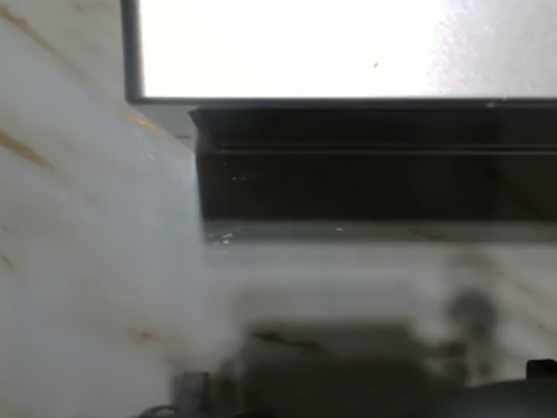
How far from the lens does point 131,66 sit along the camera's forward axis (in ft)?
0.51

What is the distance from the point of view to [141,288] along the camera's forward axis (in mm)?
423

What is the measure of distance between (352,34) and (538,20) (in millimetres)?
39

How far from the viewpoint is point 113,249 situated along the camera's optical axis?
16.59 inches

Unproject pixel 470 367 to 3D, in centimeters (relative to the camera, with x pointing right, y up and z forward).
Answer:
(11.2, -9.2, 43.5)

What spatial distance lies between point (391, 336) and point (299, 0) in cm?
30.7

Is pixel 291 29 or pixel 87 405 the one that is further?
pixel 87 405

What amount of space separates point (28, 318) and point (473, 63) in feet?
1.10

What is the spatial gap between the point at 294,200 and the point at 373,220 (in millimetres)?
48

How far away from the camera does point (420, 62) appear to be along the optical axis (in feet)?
0.52

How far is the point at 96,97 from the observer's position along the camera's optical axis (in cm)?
41.9

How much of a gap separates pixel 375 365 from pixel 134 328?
142 mm

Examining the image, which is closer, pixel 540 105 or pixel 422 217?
pixel 540 105

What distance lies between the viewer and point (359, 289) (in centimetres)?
43.0

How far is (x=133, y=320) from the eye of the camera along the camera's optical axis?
1.388 ft

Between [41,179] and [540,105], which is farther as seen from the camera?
[41,179]

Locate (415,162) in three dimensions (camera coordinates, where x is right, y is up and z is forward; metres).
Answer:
(0.080, 0.027, 0.431)

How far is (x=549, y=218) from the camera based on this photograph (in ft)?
1.43

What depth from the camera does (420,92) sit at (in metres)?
0.16

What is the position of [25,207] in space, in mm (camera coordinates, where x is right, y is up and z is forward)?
(-148, 1, 418)

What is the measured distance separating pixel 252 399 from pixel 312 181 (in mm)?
132
